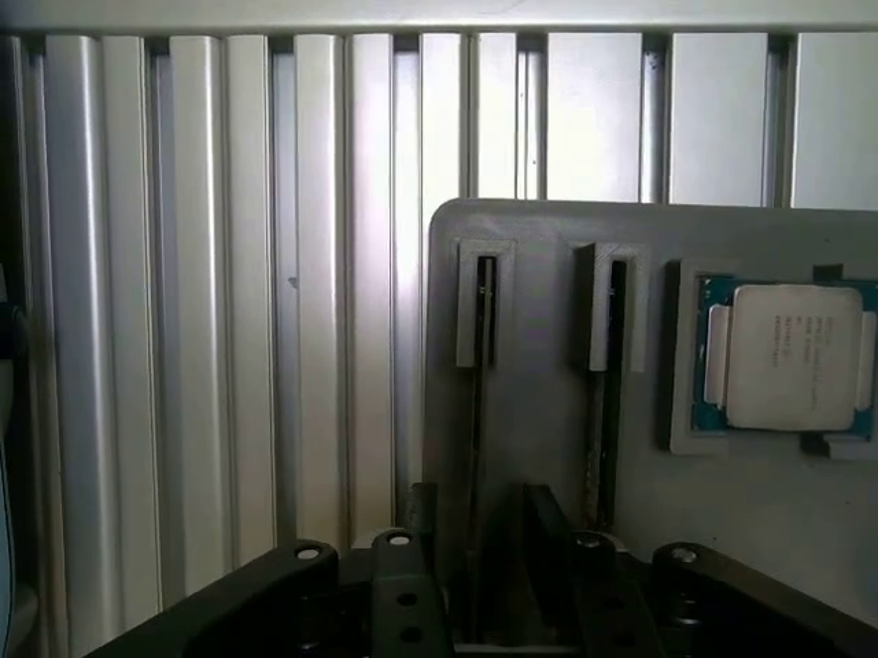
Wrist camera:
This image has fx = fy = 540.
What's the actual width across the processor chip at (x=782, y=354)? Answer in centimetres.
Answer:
Approximately 3.8 centimetres
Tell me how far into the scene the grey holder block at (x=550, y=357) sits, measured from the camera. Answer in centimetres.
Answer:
Approximately 16.9 centimetres
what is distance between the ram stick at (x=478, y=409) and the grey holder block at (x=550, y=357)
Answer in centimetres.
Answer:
Approximately 2.8 centimetres
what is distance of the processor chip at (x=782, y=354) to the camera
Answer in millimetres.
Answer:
Approximately 154 millimetres
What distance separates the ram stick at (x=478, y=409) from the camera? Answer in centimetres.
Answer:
Approximately 16.8 centimetres
